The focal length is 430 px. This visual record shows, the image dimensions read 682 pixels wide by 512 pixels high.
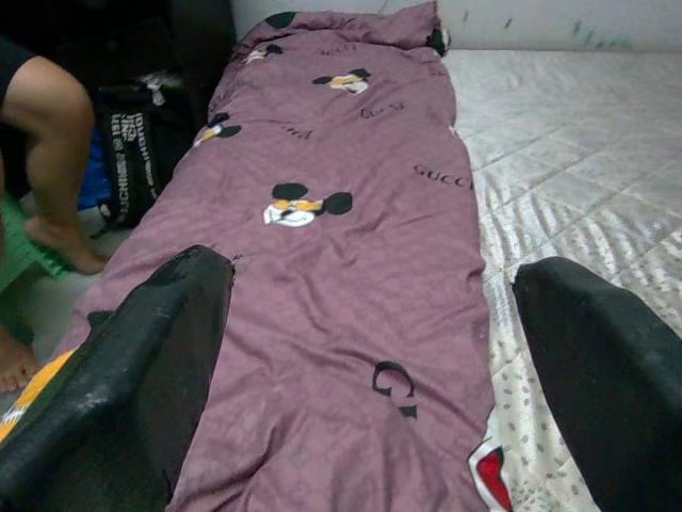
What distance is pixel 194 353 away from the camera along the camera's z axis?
7.7 centimetres

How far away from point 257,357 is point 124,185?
89.0 centimetres

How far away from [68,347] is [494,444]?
0.442m

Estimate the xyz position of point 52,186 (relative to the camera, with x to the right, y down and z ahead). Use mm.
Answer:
(-582, -137, 885)

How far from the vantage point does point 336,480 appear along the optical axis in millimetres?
300

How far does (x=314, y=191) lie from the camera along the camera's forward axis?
0.661 metres

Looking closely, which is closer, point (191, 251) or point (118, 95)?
point (191, 251)

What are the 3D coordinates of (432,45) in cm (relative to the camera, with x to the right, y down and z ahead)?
(23.6, -52.8, 110.0)

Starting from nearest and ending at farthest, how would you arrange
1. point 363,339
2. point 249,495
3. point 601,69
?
1. point 249,495
2. point 363,339
3. point 601,69

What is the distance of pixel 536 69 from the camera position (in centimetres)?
106.7

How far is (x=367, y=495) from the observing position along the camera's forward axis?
0.303 m

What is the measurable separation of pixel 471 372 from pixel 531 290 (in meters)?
0.339

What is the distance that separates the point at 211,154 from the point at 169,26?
402 mm

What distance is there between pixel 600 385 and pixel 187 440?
0.070 metres

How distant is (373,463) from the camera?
0.313 meters

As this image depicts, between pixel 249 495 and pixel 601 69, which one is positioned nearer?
pixel 249 495

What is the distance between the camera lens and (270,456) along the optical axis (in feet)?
1.030

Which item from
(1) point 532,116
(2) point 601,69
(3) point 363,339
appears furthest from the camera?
(2) point 601,69

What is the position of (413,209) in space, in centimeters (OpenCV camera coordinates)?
(10.4, -6.1, 60.8)

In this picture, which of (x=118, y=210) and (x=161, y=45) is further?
(x=118, y=210)

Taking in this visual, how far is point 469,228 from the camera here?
0.582m

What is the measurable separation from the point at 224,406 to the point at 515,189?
53.7 centimetres

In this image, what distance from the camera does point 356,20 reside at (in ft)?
3.760
